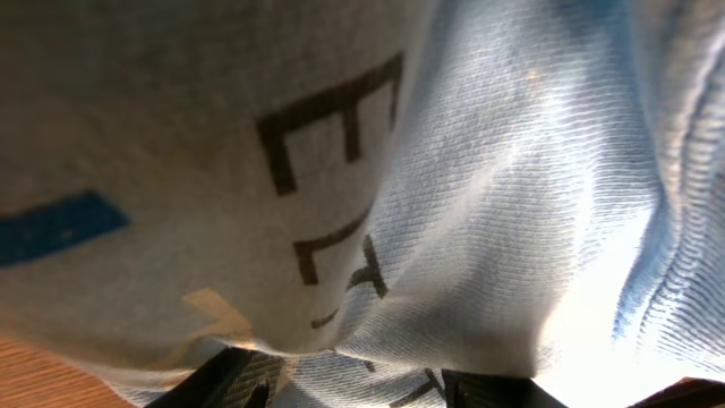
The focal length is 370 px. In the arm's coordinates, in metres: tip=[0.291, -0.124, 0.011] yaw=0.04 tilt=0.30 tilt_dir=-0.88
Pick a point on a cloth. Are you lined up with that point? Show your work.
Cloth: pixel (386, 192)
Spot straight below the gripper: (360, 335)
Gap right in the picture ≈ 0.006 m
Gap up in the picture ≈ 0.044 m
Picture right, in the arm's axes = (cos(yaw), sin(yaw)) = (cos(0.04), sin(0.04)) = (0.999, 0.040)
Picture up, in the arm's axes = (-sin(yaw), cos(yaw)) = (-0.040, 0.999)
Move = gap right × picture right + gap up × picture up = 0.006 × (0.999, 0.040) + 0.044 × (-0.040, 0.999) = (0.004, 0.044) m
New position = tip + move = (0.291, -0.124) + (0.004, 0.044) = (0.295, -0.080) m
Distance to move = √(0.004² + 0.044²) = 0.044 m
Lined up (within 0.02 m)? 0.044 ≥ 0.02, so no
